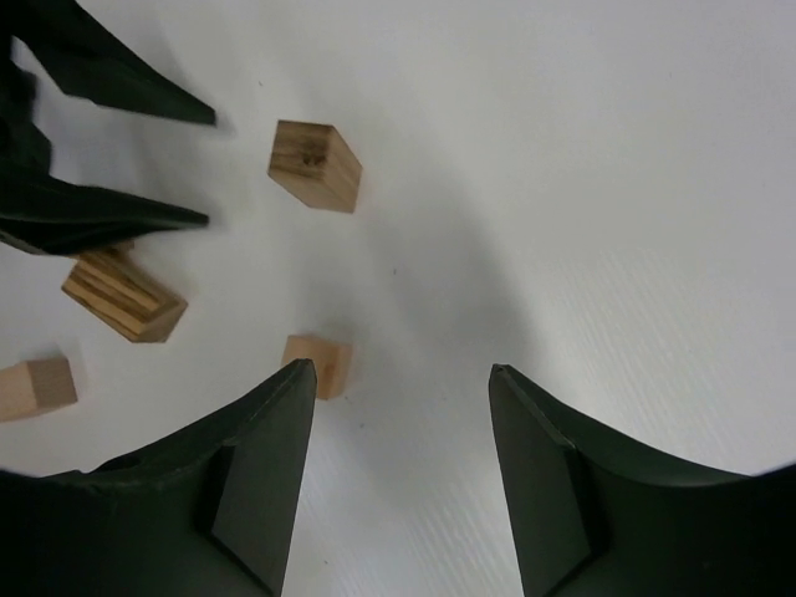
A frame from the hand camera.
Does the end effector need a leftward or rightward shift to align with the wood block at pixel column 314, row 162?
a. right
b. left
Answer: b
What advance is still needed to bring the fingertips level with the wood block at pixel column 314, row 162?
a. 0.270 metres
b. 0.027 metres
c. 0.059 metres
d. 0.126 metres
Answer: d
